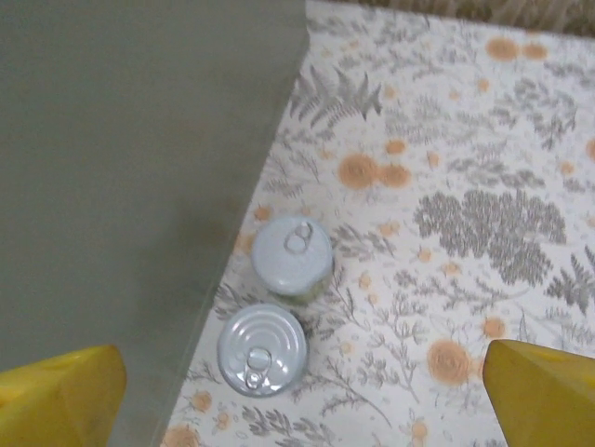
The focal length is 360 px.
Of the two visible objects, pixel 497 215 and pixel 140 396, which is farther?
pixel 497 215

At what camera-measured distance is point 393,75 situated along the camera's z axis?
47.2 cm

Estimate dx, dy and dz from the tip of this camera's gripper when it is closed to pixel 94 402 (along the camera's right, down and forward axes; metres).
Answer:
(-0.047, 0.005, -0.013)

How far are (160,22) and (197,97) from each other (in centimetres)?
6.0

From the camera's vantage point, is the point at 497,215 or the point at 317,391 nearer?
the point at 317,391

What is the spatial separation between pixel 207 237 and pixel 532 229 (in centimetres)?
33.3

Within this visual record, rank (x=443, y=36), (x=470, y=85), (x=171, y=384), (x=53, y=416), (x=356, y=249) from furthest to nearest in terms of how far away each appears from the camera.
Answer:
(x=443, y=36), (x=470, y=85), (x=356, y=249), (x=171, y=384), (x=53, y=416)

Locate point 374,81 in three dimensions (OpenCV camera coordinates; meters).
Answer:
(0.096, -0.184, 0.470)

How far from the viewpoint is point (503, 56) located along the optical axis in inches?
18.50

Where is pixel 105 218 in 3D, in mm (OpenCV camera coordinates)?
(-105, -3, 195)

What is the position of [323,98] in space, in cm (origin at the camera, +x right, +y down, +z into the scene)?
(2.9, -16.0, 46.6)

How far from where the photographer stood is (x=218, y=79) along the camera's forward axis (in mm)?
277

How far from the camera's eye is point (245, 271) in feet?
1.270

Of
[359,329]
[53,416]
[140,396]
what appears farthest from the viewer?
[359,329]

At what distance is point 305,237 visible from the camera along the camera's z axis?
0.333 metres

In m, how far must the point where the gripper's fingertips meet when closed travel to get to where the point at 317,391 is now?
0.273

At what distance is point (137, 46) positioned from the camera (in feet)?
0.612

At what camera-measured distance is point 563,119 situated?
427 mm

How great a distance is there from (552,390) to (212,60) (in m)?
0.270

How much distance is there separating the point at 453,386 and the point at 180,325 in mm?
253

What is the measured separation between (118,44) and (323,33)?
401 mm

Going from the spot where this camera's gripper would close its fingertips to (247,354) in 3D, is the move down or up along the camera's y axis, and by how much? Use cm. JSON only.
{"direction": "down", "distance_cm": 7.2}

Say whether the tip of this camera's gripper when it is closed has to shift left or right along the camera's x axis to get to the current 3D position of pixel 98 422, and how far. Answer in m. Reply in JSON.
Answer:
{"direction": "left", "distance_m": 0.048}

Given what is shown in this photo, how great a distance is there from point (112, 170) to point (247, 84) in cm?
18.2

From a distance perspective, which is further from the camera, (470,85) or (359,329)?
(470,85)

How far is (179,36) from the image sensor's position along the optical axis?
0.720 feet

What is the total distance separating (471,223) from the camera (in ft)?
1.273
